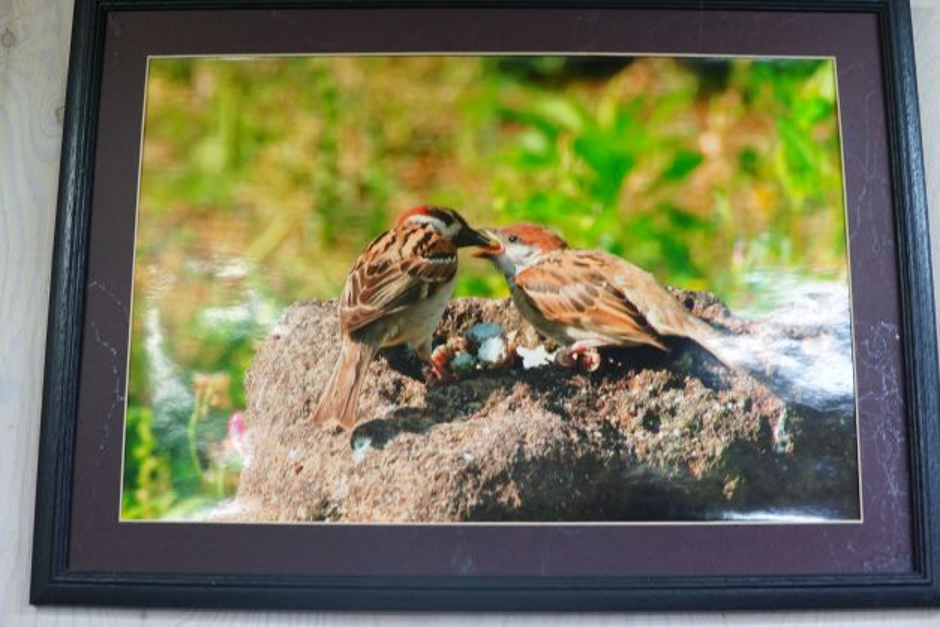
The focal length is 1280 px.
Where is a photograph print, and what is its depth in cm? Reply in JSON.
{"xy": [492, 290], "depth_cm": 74.1}
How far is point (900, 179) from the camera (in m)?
0.744
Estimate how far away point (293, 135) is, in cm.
75.2
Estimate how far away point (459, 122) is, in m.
0.753
